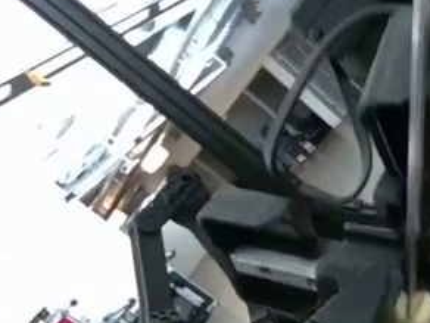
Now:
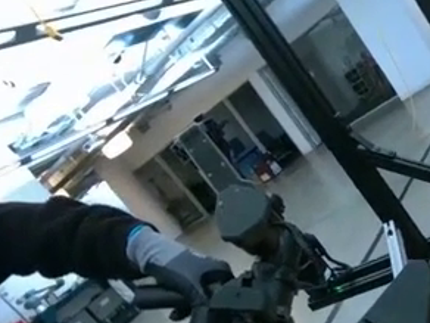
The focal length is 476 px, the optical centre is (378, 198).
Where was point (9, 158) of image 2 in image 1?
[60, 195]
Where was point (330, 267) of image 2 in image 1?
hidden
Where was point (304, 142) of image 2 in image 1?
[330, 115]
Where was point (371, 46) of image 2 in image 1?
hidden
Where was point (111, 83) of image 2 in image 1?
[132, 103]
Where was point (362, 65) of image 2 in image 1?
hidden
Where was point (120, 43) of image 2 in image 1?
hidden
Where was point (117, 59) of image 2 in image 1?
hidden
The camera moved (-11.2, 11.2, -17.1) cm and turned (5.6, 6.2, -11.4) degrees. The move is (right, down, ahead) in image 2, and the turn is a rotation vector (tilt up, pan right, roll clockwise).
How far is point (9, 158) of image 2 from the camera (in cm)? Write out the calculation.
In image 1: (60, 195)
Lens distortion: too large to triangulate
Depth by eye ≈ 457.8 cm
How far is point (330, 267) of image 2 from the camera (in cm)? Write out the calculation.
In image 1: hidden, so can't triangulate
Depth by eye ≈ 93.4 cm
